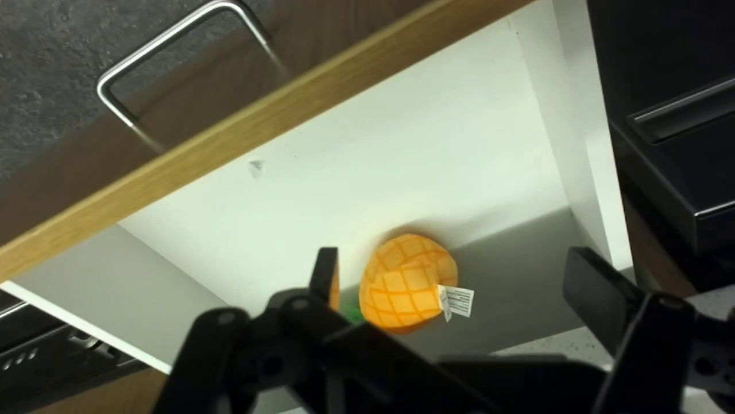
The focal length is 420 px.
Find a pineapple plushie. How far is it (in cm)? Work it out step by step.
Pixel: (412, 265)
Opposite edges: (368, 263), (439, 302)
Apparent size = √((439 - 368)² + (302 - 263)²) = 81 px
Real size ≈ 7.2 cm
Depth = focal length · real size / apparent size = 420 · 7.2 / 81 = 37.3 cm
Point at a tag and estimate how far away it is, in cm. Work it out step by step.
Pixel: (445, 306)
Opposite edges: (440, 285), (448, 321)
Apparent size = √((448 - 440)² + (321 - 285)²) = 37 px
Real size ≈ 3.0 cm
Depth = focal length · real size / apparent size = 420 · 3.0 / 37 = 34.1 cm
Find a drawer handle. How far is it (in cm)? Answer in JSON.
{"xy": [108, 99], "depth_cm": 24.8}
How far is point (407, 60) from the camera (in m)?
0.17
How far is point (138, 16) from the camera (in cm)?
91.5
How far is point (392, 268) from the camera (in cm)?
36.3
